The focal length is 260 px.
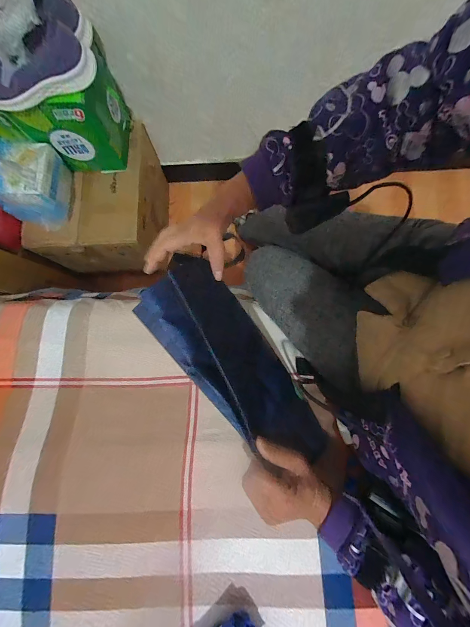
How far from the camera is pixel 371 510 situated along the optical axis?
0.328 meters

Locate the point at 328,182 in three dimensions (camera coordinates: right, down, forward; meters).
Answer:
(0.104, -0.145, 0.292)

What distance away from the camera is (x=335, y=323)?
1.409 ft

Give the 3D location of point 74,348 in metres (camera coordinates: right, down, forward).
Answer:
(-0.313, 0.068, 0.510)

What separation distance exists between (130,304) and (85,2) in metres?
0.626

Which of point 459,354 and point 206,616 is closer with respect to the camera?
point 459,354

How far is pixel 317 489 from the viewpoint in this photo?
0.321m

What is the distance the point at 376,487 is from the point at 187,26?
37.39 inches

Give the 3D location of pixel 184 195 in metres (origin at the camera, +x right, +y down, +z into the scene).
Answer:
(-0.214, -0.500, 1.111)

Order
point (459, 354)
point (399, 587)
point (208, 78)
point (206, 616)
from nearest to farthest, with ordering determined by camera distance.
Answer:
point (459, 354) < point (399, 587) < point (206, 616) < point (208, 78)

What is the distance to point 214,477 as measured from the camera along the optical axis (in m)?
0.438

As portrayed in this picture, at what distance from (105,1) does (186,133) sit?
1.149ft

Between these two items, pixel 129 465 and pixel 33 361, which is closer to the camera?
pixel 129 465

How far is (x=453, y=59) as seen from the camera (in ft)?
0.649

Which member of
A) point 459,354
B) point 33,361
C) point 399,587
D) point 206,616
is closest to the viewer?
point 459,354

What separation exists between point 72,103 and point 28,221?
0.341 m

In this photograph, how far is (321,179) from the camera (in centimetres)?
28.9

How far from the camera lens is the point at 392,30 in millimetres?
597

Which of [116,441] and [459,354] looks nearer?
[459,354]

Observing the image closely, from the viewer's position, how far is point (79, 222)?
73.1 centimetres

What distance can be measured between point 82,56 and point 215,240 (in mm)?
549

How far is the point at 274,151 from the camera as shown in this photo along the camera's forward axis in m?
0.273

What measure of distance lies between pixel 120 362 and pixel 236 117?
31.66 inches
